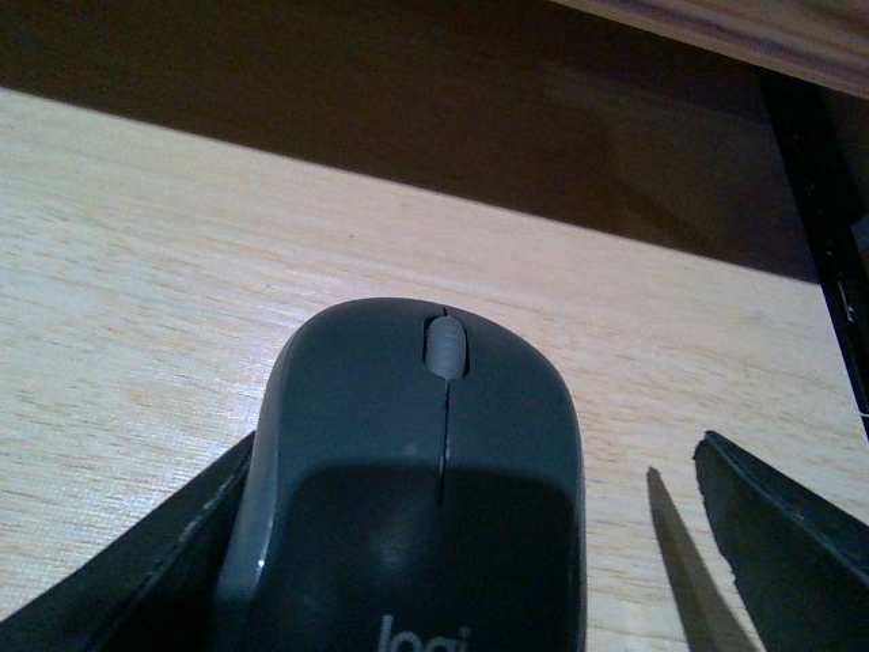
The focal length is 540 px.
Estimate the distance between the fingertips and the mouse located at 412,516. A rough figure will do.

~3 centimeters.

